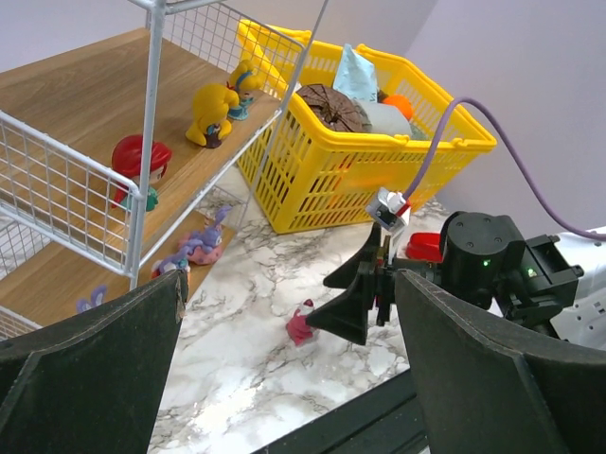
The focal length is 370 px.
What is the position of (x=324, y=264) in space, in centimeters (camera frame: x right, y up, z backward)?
(3.3, -5.8, -65.7)

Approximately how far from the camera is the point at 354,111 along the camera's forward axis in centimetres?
57.3

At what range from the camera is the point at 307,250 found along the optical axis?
663 mm

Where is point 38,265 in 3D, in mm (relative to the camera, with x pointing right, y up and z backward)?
(-326, -41, -447)

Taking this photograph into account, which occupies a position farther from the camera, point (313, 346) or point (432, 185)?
point (432, 185)

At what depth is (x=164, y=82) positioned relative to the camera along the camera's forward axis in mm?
382

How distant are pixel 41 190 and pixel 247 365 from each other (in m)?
0.326

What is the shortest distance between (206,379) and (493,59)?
915mm

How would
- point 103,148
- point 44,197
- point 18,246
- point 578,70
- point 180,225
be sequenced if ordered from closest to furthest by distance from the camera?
1. point 44,197
2. point 103,148
3. point 18,246
4. point 180,225
5. point 578,70

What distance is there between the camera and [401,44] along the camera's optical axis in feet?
3.375

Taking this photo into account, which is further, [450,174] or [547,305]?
[450,174]

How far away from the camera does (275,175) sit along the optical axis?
2.004 ft

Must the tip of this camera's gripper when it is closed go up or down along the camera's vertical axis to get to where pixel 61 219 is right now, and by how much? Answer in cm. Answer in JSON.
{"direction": "up", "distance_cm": 2.6}

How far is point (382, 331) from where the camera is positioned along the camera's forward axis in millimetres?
606

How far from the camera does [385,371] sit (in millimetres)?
557

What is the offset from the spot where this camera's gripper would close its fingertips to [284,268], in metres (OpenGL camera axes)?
(-0.028, -0.042, -0.465)

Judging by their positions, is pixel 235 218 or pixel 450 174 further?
pixel 450 174

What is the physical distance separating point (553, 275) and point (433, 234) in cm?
38.0

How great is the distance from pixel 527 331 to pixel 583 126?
2.842 feet

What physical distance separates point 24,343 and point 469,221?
1.224 feet

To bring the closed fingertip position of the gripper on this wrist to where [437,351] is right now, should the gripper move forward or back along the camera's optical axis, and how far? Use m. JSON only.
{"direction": "back", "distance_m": 0.046}

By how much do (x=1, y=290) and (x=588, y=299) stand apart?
0.643 metres

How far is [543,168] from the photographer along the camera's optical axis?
81.0cm

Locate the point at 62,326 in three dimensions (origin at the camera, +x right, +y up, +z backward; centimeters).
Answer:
(-5.9, -2.3, -8.9)

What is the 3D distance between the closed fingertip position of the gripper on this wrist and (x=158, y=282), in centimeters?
4.9

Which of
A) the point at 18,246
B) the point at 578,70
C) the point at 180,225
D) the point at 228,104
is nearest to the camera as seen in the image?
the point at 228,104

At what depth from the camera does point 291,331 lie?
0.524 meters
